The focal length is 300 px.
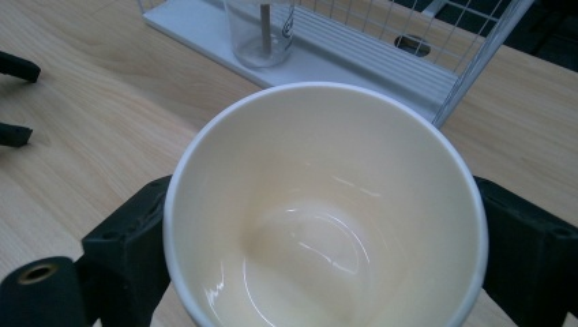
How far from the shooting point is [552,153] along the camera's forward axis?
0.317 meters

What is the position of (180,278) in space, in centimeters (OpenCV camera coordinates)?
(-2.4, 2.5, 6.5)

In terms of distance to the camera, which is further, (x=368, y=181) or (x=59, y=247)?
(x=59, y=247)

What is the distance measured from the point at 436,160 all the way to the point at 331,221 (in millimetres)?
55

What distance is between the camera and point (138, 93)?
341 millimetres

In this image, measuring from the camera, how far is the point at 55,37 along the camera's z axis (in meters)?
0.389

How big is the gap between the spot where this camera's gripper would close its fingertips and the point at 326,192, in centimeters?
1.7

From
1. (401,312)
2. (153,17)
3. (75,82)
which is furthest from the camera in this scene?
(153,17)

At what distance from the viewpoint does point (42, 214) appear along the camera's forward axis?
0.854 feet

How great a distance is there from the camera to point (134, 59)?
0.370 meters

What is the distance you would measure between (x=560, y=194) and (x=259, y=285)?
1.095 feet

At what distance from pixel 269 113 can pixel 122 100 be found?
0.307 meters

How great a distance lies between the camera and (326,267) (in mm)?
115

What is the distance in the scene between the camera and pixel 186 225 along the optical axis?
0.078m

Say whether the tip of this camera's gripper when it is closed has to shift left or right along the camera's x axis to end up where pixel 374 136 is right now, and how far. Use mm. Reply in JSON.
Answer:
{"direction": "right", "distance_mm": 20}

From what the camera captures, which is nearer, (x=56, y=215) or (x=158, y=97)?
(x=56, y=215)

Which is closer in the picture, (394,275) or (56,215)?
(394,275)

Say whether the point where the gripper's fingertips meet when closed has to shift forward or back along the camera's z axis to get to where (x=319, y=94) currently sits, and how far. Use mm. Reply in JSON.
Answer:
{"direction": "back", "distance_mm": 18}

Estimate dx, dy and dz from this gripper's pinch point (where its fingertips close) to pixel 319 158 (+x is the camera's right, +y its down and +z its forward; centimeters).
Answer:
(0.3, -0.8, 0.3)

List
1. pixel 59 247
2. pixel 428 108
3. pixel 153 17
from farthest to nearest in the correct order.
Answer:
pixel 153 17 > pixel 428 108 > pixel 59 247

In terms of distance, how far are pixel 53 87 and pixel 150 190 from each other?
0.366 metres

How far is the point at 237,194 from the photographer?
10.4 centimetres

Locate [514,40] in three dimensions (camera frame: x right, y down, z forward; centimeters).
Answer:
(115.6, -63.0, 150.3)

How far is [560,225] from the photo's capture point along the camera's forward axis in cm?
6.2

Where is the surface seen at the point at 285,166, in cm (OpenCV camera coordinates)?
(-0.1, 0.1, 11.6)

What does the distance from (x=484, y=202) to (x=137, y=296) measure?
85 mm

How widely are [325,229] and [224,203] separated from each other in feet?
0.161
